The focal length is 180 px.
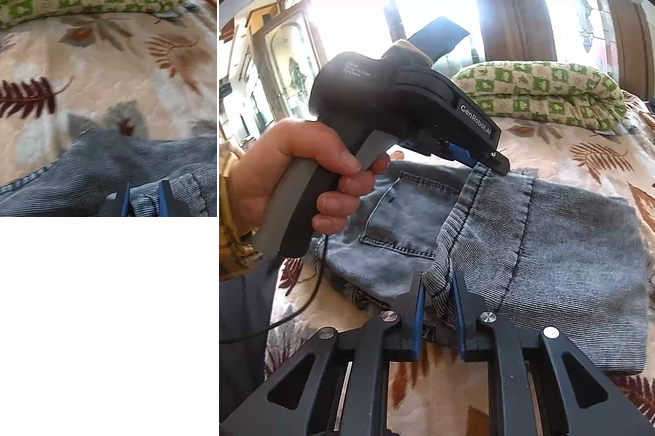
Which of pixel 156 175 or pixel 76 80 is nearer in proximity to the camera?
pixel 156 175

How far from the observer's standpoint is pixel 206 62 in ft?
1.022

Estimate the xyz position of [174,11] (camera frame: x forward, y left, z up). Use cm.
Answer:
(42.1, -16.1, 26.7)

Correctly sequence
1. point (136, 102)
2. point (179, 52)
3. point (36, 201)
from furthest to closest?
point (179, 52)
point (136, 102)
point (36, 201)

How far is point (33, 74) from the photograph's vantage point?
23.7 cm

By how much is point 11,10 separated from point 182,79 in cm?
33.1

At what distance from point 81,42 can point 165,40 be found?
0.160 metres

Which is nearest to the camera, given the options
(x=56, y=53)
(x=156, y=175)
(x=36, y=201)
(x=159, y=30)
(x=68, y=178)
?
(x=36, y=201)

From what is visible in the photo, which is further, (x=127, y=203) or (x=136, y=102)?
(x=136, y=102)

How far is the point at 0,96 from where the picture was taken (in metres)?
0.214

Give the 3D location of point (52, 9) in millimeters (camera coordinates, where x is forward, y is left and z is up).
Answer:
(312, 116, 194)

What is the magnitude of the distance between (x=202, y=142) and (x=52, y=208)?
169 millimetres

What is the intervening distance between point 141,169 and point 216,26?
0.423 meters

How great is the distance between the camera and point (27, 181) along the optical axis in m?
0.139

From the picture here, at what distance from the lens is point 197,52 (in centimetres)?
32.7

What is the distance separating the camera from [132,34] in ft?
1.057

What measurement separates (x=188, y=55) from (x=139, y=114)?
0.180m

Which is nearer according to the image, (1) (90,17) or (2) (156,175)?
(2) (156,175)

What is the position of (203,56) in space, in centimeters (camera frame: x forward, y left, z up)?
(32.2, -18.2, 11.1)

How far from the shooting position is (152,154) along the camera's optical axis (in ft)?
0.560

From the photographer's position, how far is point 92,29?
0.315 m

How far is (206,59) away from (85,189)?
12.75 inches

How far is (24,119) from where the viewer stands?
198mm
